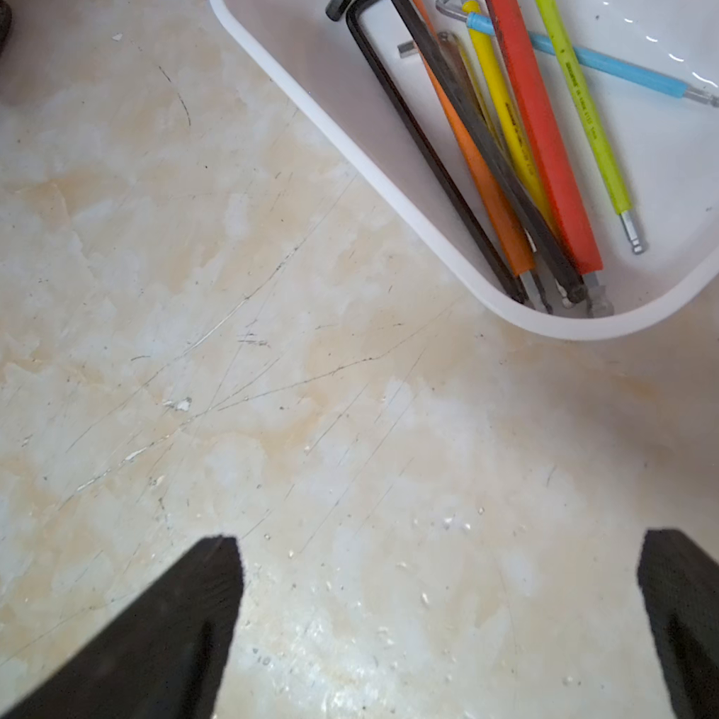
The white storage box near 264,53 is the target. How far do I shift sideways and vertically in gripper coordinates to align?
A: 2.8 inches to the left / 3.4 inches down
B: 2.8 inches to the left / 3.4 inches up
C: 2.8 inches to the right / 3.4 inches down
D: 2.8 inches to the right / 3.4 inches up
B: 2.8 inches to the left / 3.4 inches up
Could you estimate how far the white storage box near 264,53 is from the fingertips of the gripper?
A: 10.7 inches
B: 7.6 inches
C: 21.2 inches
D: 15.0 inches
B: 7.6 inches
